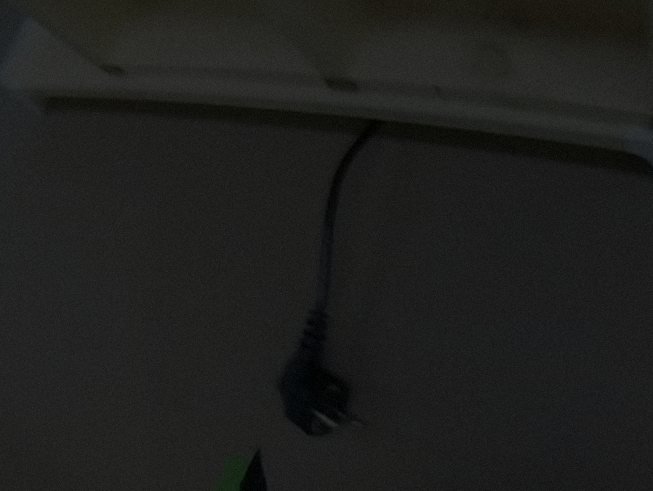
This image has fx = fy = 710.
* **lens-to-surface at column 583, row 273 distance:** 14.4 inches
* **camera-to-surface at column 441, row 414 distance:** 14.8 inches
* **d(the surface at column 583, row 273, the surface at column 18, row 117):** 20.8 inches
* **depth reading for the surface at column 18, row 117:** 24.7 inches
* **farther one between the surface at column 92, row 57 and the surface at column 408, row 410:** The surface at column 92, row 57
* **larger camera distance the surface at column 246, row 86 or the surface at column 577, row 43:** The surface at column 246, row 86
